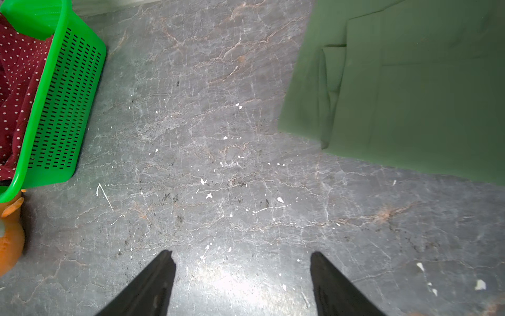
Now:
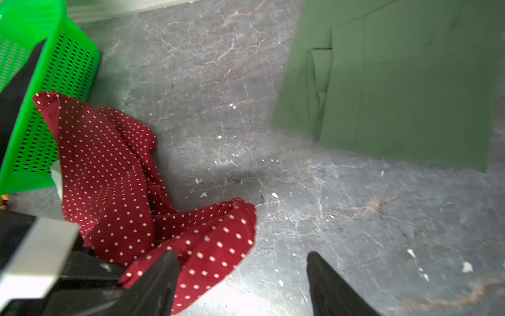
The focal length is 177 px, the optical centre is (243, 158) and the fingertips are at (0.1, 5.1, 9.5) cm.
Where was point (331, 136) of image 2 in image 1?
[341, 142]
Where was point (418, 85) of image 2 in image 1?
[439, 89]
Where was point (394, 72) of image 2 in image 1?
[414, 73]
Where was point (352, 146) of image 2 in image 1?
[363, 154]
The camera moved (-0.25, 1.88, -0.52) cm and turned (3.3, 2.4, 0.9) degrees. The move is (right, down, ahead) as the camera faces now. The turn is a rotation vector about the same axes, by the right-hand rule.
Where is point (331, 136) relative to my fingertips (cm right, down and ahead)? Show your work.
Same point in image 1: (341, 142)
Lens distortion: small
With the camera's turn undone = (341, 142) rotated by (-3.3, -2.4, -0.9) degrees = (331, 151)
Parallax in y = 151 - 136 = 15 px
Pixels from centre = 151 - 158 = -7 px
Depth = (focal length * move down - pixels from centre * move ahead) / parallax = (177 * 1.88 - (-7) * (-0.52)) / 15 = (332.76 - 3.64) / 15 = 329.12 / 15 = 21.9 cm
Right of the camera ~ 11.0 cm
Down from the camera ~ -2.5 cm
From the fingertips = (right, down, depth) - fingertips = (11.0, -2.5, 21.9) - (0.1, 5.1, 9.5) = (10.9, -7.6, 12.4) cm
Would the fingertips close on that exact spot? no
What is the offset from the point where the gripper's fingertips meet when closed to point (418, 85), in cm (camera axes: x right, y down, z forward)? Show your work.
Same point in image 1: (439, 89)
Lens distortion: small
With the camera's turn undone = (439, 89) rotated by (-3.3, -2.4, -0.9) degrees = (419, 100)
Parallax in y = 100 - 85 = 15 px
Pixels from centre = 100 - 158 = -58 px
Depth = (focal length * move down - pixels from centre * move ahead) / parallax = (177 * 1.88 - (-58) * (-0.52)) / 15 = (332.76 - 30.16) / 15 = 302.6 / 15 = 20.2 cm
Right of the camera ~ 20.1 cm
Down from the camera ~ -7.7 cm
From the fingertips = (right, down, depth) - fingertips = (20.1, -7.7, 20.2) - (0.1, 5.1, 9.5) = (20.0, -12.8, 10.7) cm
Would the fingertips close on that exact spot? no
